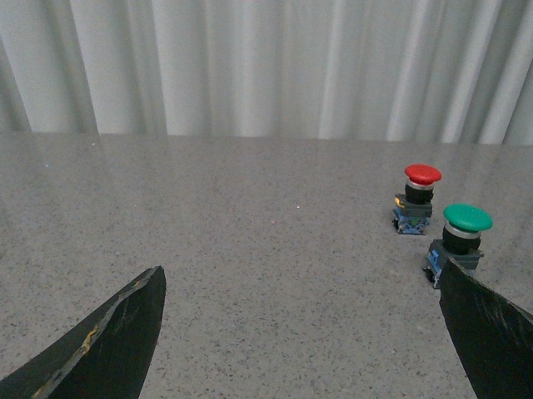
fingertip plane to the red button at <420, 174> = 10 inches
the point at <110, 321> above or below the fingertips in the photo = below
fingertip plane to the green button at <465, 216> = 6 inches
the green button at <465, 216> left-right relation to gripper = right
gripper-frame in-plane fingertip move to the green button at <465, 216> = right by 6 inches; down by 3 inches
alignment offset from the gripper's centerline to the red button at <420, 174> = right by 6 inches; down by 3 inches
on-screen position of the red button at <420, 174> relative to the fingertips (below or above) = above
